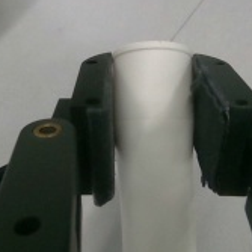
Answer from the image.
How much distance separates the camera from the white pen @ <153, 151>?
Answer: 104 mm
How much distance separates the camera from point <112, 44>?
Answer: 176 mm
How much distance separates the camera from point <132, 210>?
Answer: 105 mm
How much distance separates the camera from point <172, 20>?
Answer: 185 mm
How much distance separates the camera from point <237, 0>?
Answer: 194 mm
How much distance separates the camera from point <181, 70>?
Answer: 107 mm
